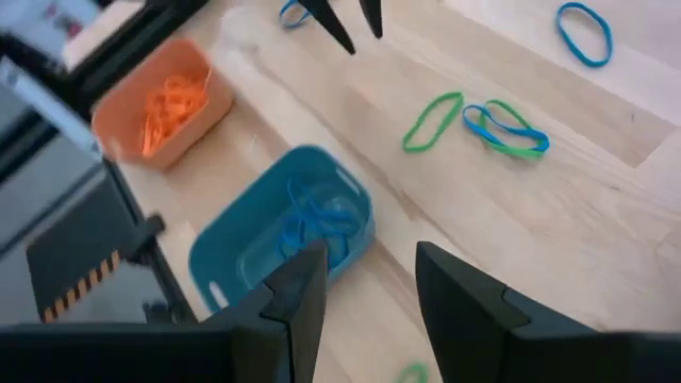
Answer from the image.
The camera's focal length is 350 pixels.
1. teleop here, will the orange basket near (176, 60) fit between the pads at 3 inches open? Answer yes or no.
No
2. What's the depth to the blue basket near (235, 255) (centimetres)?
33.4 centimetres
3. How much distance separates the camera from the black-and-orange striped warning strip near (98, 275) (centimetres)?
148.7 centimetres
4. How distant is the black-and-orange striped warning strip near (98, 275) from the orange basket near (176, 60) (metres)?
1.464 metres
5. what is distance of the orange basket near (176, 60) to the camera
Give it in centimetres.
41.8 centimetres
